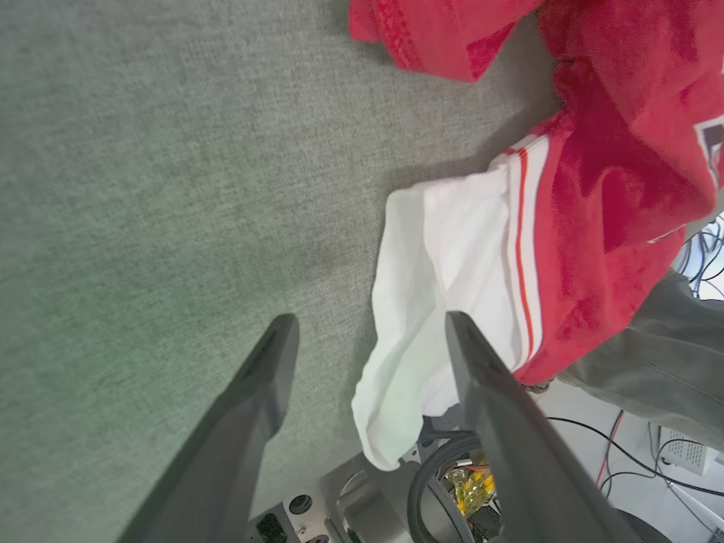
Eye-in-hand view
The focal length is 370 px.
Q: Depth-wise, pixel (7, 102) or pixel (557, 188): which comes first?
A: Pixel (7, 102) is the nearer one.
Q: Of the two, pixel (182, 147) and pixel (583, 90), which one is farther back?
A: Pixel (583, 90) is further away.
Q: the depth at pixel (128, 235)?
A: Maybe 98 millimetres.
